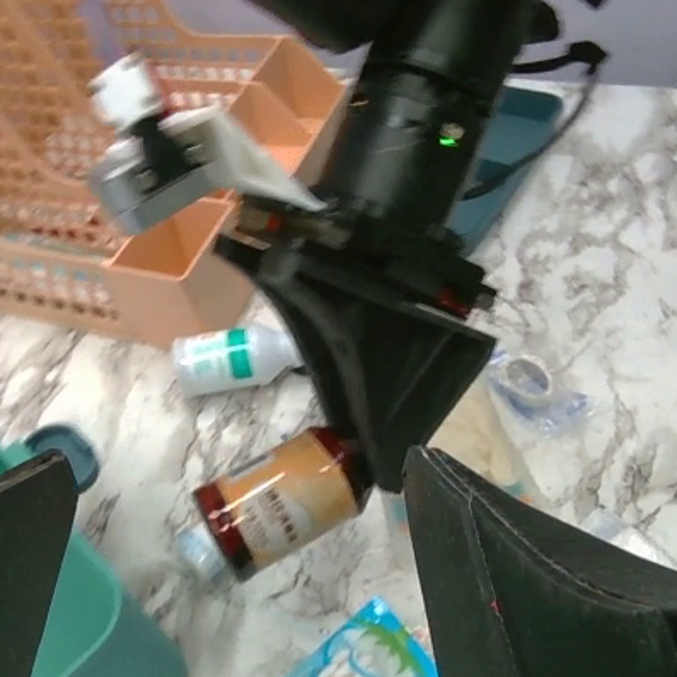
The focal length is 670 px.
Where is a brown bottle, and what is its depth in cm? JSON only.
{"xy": [300, 490], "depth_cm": 27.3}
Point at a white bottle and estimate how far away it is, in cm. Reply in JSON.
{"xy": [236, 358], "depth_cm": 46.7}
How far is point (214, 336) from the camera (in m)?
0.48
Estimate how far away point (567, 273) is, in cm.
51.1
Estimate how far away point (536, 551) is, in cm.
8.6
